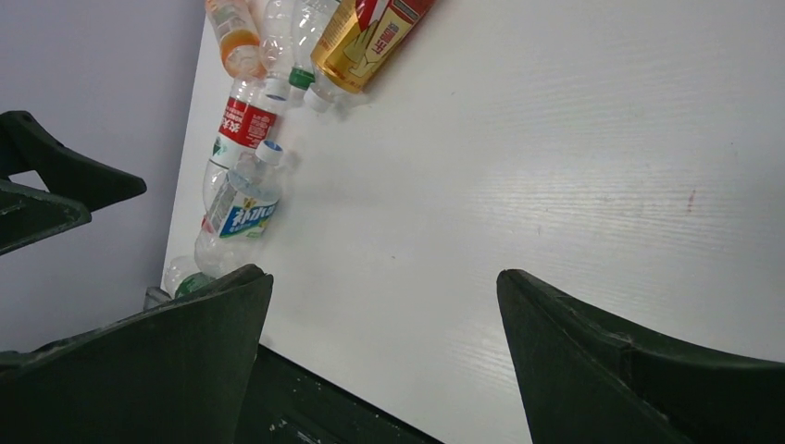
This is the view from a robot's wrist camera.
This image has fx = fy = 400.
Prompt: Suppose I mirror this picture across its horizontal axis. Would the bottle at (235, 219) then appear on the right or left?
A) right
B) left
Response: B

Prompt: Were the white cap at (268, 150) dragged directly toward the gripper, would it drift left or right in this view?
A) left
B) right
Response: B

